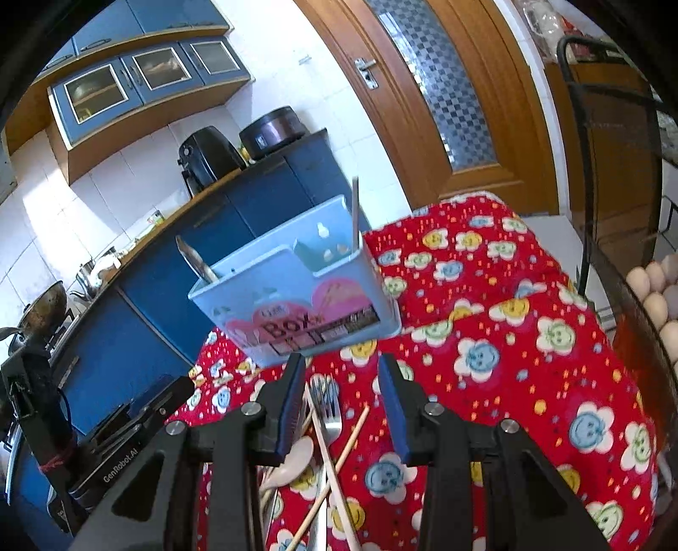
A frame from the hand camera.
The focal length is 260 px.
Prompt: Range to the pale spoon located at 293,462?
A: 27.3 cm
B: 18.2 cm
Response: B

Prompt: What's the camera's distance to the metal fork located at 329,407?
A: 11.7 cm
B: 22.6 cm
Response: B

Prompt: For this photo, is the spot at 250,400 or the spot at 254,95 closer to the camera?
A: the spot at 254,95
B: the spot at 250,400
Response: B

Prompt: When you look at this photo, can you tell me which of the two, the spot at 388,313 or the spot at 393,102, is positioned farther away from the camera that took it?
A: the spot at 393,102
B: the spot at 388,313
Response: A

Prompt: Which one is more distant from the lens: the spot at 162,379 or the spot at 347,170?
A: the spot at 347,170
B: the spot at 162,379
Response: A

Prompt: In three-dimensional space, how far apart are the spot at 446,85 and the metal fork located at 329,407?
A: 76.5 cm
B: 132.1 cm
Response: B

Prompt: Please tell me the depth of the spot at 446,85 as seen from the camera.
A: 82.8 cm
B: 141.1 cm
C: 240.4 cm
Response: A

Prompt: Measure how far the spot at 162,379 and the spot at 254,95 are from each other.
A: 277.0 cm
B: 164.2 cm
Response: B

